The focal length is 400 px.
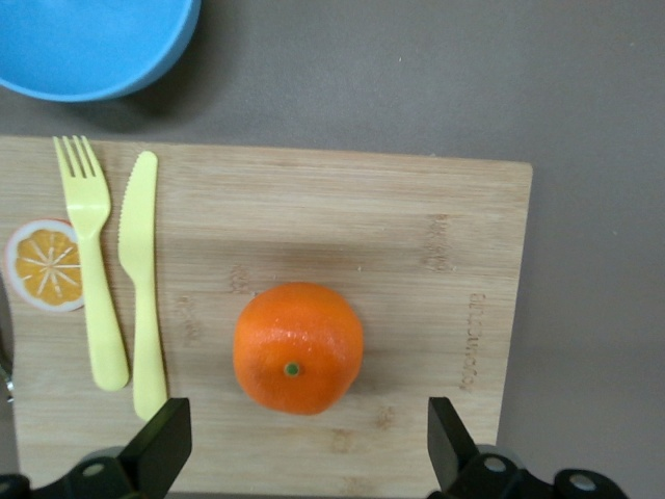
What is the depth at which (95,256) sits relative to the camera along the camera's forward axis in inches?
9.50

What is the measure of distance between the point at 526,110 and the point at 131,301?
0.909ft

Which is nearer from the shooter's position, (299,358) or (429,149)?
(299,358)

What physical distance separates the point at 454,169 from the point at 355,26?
0.105 m

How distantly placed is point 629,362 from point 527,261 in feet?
0.357

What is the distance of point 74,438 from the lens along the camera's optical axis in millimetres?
270

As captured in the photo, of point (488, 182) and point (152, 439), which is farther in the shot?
point (488, 182)

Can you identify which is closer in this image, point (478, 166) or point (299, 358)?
point (299, 358)

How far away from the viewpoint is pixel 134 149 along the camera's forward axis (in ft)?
0.780

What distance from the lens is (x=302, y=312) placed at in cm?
21.1

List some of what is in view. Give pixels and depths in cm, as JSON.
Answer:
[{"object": "orange", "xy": [297, 348], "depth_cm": 20.4}]

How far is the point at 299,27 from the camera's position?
24.1 cm

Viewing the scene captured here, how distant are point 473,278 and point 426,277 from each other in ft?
0.099

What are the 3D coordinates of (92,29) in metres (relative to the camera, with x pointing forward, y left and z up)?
(0.226, 0.138, 0.127)

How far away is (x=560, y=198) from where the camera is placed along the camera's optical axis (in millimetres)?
262

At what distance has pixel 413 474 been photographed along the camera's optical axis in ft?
0.924

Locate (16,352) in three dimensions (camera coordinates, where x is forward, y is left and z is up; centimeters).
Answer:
(25.8, 20.7, -6.4)

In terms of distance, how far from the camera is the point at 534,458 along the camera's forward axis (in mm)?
295
